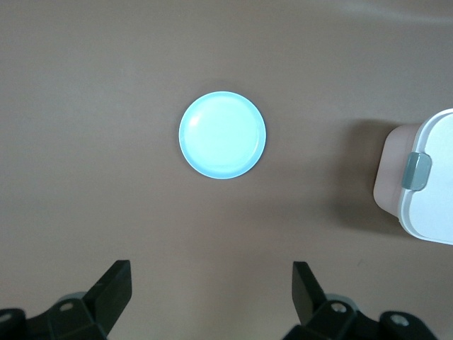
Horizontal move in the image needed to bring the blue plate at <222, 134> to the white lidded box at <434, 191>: right.
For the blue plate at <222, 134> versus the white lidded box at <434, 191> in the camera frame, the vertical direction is up.
